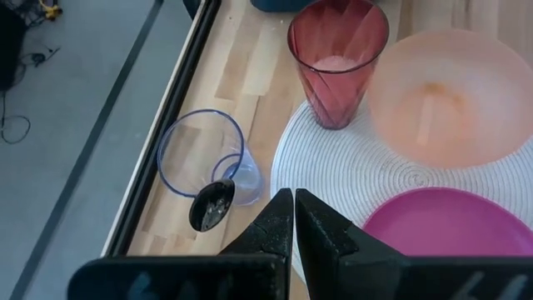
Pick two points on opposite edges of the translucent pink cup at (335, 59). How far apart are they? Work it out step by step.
True span ~ 8.6 cm
Endpoints: (287, 38), (370, 75)
Span in pixels = sqrt((370 - 287)**2 + (75 - 38)**2) = 91 px
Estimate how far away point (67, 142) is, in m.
1.591
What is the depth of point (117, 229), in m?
0.393
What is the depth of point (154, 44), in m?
1.699
